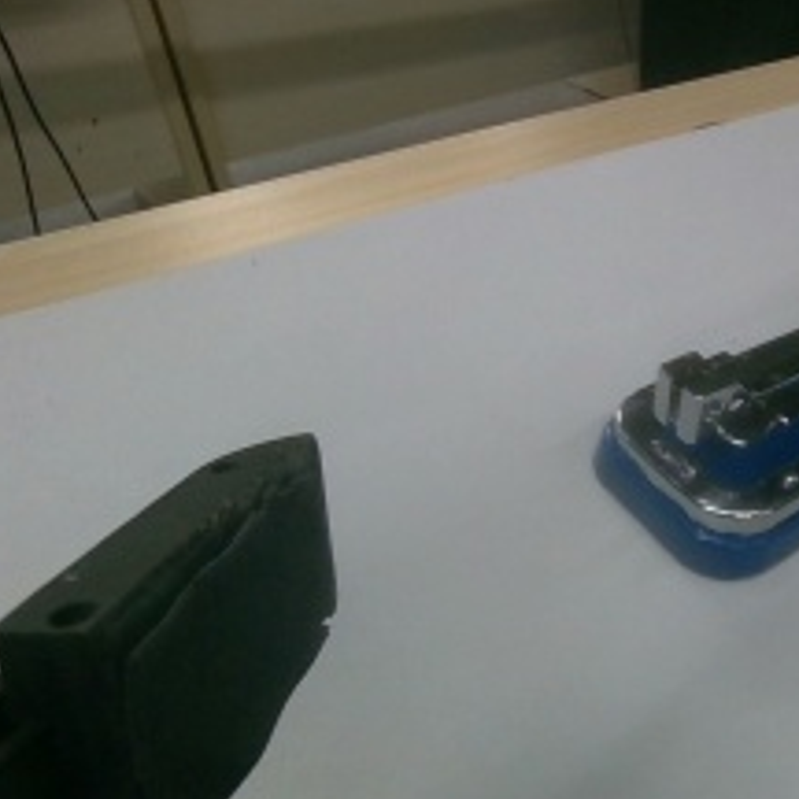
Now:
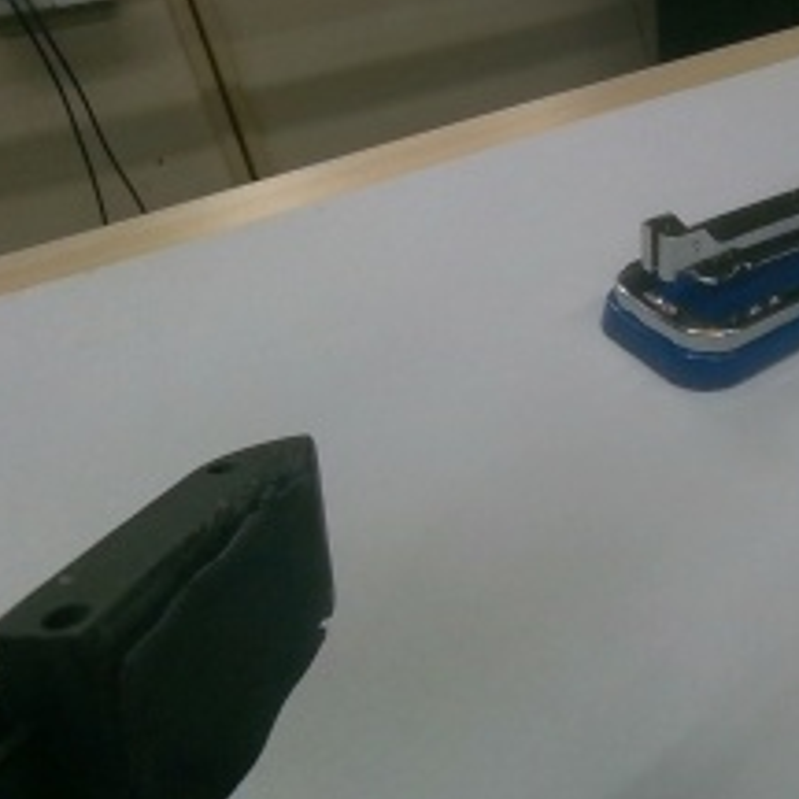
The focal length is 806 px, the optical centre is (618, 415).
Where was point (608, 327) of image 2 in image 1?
[603, 471]
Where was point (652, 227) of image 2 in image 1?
[673, 374]
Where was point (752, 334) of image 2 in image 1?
[785, 514]
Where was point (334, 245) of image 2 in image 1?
[267, 316]
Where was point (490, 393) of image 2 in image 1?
[452, 564]
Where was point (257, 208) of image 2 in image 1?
[181, 239]
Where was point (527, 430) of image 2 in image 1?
[498, 629]
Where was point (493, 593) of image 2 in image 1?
out of view
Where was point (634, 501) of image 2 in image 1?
[637, 758]
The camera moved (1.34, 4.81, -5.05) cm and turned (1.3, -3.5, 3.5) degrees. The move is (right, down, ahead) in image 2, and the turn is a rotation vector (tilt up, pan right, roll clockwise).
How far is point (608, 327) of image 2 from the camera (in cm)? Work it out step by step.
Match in image 1: (603, 471)
Lens distortion: small
Without the rotation = (603, 471) rotated by (-1.3, 3.5, -3.5) degrees = (656, 489)
Disparity in y = 489 - 327 = 162 px
Pixels from centre = 489 - 415 = 74 px
Depth = (focal length * move down - pixels from centre * move ahead) / disparity = (806 * 4.81 - 74 * (-5.05)) / 162 = (3876.86 - (-373.7)) / 162 = 4250.56 / 162 = 26.2 cm
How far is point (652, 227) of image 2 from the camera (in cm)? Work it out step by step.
Match in image 1: (673, 374)
Lens distortion: small
Without the rotation = (673, 374) rotated by (-1.3, 3.5, -3.5) degrees = (721, 387)
Disparity in y = 387 - 227 = 160 px
Pixels from centre = 387 - 415 = -28 px
Depth = (focal length * move down - pixels from centre * move ahead) / disparity = (806 * 4.81 - (-28) * (-5.05)) / 160 = (3876.86 - 141.4) / 160 = 3735.46 / 160 = 23.3 cm
